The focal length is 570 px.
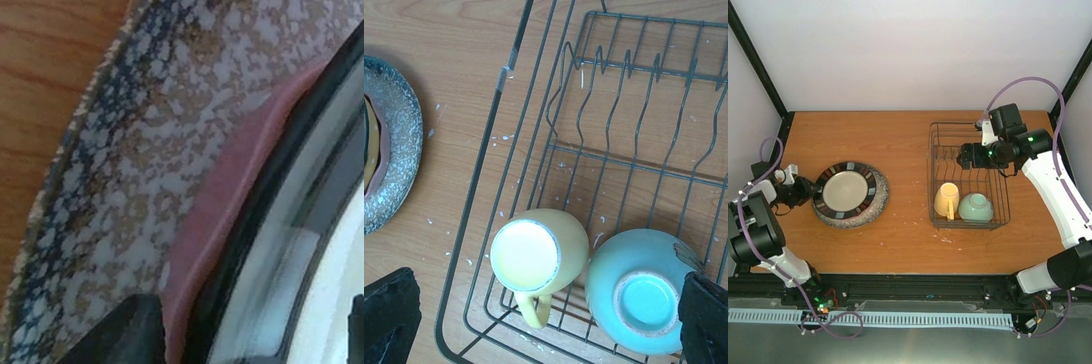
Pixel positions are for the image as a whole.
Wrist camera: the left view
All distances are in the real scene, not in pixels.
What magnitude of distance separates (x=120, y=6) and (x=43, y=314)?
0.222 ft

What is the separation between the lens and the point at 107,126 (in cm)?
11.2

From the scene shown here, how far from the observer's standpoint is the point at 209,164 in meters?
0.142

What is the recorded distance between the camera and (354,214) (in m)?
0.118

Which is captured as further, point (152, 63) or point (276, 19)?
point (276, 19)

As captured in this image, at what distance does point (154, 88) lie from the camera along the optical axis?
0.122 m

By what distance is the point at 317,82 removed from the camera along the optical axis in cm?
9.4

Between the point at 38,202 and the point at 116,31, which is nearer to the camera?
the point at 38,202

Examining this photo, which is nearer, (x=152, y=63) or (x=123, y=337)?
(x=123, y=337)

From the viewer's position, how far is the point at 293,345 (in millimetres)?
114

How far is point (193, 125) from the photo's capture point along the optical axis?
135 mm

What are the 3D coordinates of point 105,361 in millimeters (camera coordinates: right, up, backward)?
(-9, -21, -73)

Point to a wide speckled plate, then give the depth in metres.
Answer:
[211,75], 0.134 metres

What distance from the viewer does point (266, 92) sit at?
0.484ft

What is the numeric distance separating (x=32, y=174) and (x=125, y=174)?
0.020 meters

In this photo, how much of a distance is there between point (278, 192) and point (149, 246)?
0.167 feet

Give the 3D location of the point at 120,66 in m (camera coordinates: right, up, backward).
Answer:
(-0.011, 0.022, -0.108)
